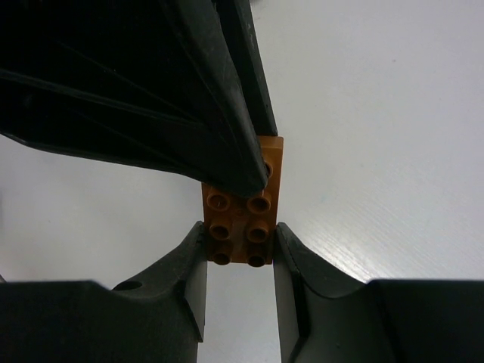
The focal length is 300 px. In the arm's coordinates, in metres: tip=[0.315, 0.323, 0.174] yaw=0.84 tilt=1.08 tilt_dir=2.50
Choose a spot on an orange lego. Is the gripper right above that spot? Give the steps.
Orange lego: at (239, 223)
Spot straight below the gripper: (238, 229)
Error right in the picture: about 0.004 m
Error up in the picture: about 0.001 m
Picture right, in the arm's axes = (cos(yaw), sin(yaw)) = (cos(0.84), sin(0.84)) = (0.667, 0.745)
Picture up, in the arm's axes = (-sin(yaw), cos(yaw)) = (-0.745, 0.667)
Move = error right * picture right + error up * picture up = 0.004 * (0.667, 0.745) + 0.001 * (-0.745, 0.667) = (0.002, 0.004) m
Goal = tip + move = (0.315, 0.323) + (0.002, 0.004) = (0.317, 0.327) m
Distance to move = sqrt(0.002^2 + 0.004^2) = 0.004 m
Lined up (within 0.02 m)? 0.004 < 0.02, so yes
